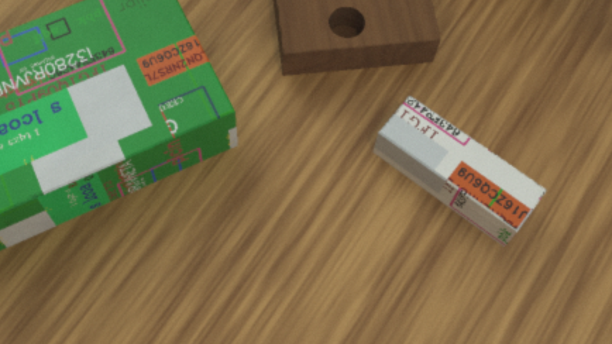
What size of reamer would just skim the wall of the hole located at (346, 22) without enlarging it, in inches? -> 0.7
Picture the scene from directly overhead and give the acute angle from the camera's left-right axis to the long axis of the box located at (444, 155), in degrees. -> 38
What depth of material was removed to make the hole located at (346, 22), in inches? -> 0.7
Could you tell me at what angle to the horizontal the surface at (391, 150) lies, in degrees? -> 89
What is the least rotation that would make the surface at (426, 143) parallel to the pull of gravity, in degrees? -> 90
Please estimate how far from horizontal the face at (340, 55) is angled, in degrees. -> 89
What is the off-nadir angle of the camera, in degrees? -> 22
